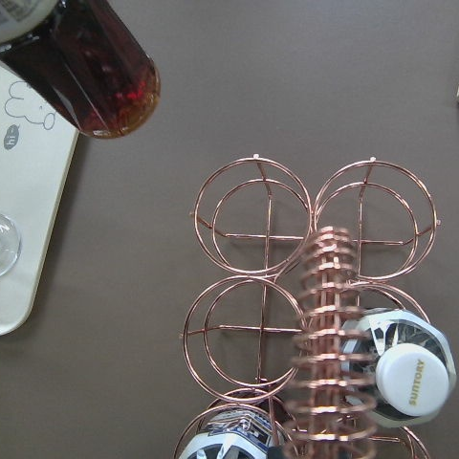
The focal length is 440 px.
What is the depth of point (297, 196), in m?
0.439
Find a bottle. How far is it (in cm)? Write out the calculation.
Pixel: (413, 367)
Edge pixels: (370, 310), (433, 417)
Size in pixels = sqrt((433 - 370)**2 + (417 - 310)**2) = 124 px
Physical size ~ 6.5 cm
Distance from the camera = focal length * physical size / size in pixels = 440 * 6.5 / 124 = 23.1 cm
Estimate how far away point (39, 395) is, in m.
0.430
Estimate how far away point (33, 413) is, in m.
0.427
